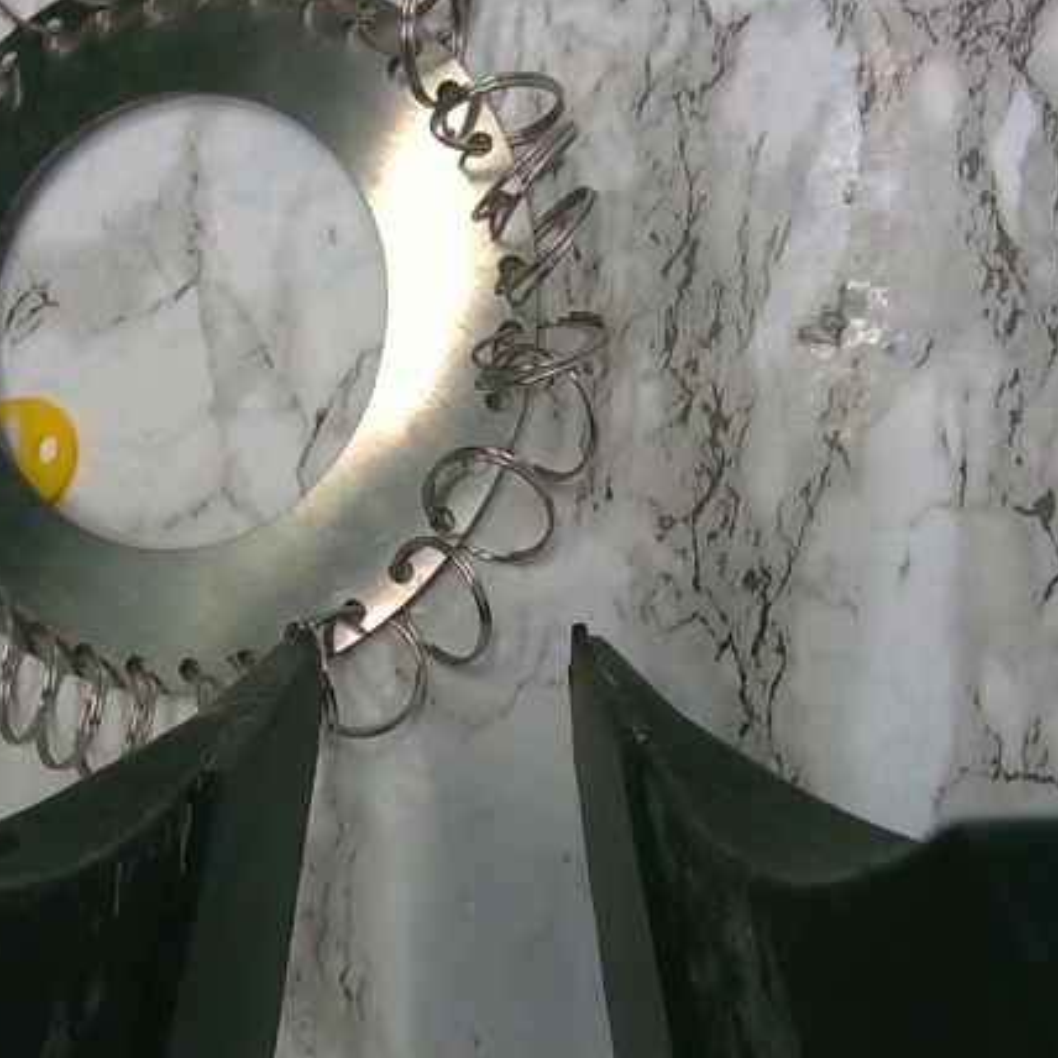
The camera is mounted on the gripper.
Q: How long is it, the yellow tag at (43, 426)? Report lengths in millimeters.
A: I'd put the yellow tag at (43, 426) at 20 mm.
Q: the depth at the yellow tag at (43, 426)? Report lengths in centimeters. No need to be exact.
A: Somewhere near 19 cm.
